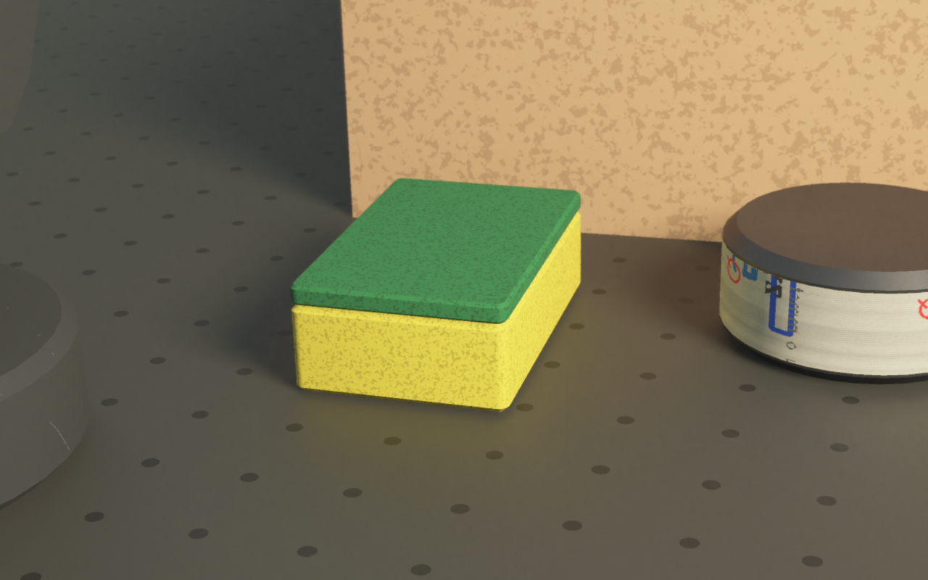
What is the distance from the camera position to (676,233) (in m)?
0.572

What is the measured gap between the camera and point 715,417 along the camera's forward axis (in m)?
0.445

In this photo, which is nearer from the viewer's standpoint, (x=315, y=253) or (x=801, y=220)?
(x=801, y=220)

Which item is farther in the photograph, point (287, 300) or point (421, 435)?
point (287, 300)

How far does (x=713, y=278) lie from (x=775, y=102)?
64 millimetres

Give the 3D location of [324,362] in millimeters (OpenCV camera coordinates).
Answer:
(-40, 21, 459)

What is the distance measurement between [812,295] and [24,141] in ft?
1.273

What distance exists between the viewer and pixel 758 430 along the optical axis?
438 millimetres

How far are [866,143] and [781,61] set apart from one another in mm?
40

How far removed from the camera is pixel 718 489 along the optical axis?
408 millimetres

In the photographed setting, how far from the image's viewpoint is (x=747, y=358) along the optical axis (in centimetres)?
48.0

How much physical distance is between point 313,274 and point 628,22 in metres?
0.158

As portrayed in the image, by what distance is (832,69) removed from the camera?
536 millimetres

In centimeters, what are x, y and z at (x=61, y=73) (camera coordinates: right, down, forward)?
(-20.2, -10.9, 80.6)

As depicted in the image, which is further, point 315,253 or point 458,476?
point 315,253

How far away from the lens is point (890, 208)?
49.5 cm

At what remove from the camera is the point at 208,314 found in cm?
52.0
